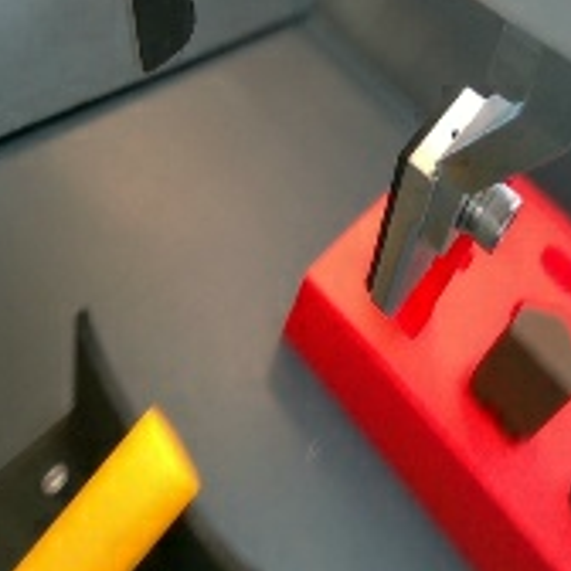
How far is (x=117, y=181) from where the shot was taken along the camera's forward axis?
38.6 centimetres

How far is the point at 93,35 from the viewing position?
16.00 inches

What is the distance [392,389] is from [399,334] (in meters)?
0.027

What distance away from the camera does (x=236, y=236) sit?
399 millimetres

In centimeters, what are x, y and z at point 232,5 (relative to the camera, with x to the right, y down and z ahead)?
(-5.2, -20.8, 51.1)

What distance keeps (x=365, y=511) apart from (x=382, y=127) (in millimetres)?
304

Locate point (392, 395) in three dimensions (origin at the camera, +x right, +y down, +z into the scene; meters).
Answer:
(0.063, 0.049, 0.324)

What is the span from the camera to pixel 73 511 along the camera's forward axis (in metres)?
0.218

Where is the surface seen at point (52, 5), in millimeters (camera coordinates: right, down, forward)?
(-178, -161, 383)

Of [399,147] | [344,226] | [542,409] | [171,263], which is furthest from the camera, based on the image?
[399,147]

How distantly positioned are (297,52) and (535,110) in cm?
48.2

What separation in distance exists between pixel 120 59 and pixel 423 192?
14.80 inches

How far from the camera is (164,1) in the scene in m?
0.150

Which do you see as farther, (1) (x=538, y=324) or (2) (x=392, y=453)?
(2) (x=392, y=453)

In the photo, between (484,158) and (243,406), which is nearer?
(484,158)

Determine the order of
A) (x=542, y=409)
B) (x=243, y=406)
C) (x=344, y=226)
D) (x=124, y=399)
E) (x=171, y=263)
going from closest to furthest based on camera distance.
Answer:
1. (x=124, y=399)
2. (x=542, y=409)
3. (x=243, y=406)
4. (x=171, y=263)
5. (x=344, y=226)

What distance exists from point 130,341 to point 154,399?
34mm

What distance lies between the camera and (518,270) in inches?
15.91

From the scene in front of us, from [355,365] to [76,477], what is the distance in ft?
0.554

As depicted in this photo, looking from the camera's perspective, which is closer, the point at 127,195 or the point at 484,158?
the point at 484,158

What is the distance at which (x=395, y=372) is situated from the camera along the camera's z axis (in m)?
0.320

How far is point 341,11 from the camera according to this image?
0.578 meters

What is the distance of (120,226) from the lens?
1.206 ft
